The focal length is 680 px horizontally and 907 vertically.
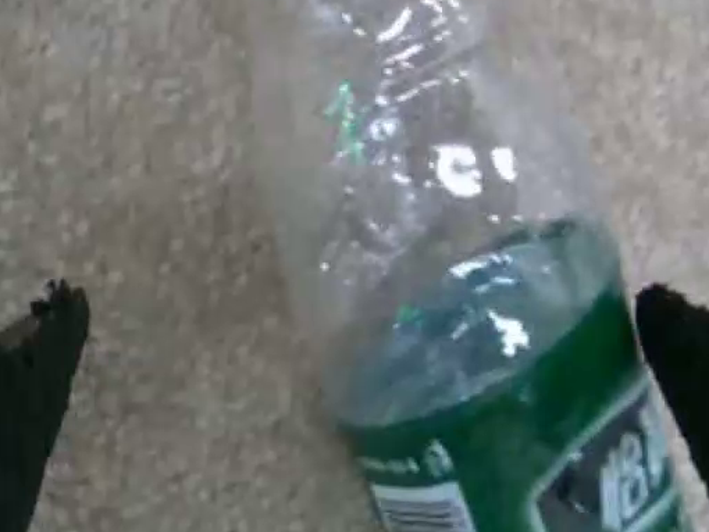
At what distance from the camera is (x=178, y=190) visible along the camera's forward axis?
5.16 inches

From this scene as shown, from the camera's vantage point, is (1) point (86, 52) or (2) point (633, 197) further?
(2) point (633, 197)

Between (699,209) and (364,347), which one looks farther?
(699,209)

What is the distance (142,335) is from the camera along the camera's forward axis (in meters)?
0.128

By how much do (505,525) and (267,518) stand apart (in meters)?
0.053

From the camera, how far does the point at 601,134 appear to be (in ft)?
0.586

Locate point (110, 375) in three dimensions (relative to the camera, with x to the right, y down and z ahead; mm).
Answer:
(-47, 16, 126)

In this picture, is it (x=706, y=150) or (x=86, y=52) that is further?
(x=706, y=150)

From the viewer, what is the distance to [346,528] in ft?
0.488

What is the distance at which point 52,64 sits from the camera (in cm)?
12.1

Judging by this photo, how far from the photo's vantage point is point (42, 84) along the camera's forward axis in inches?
4.72

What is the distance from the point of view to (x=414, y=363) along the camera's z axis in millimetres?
114

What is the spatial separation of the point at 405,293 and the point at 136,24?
0.208ft

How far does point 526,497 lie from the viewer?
10.9 centimetres

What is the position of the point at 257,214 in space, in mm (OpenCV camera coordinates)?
(-20, -8, 138)

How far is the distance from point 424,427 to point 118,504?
0.061 metres
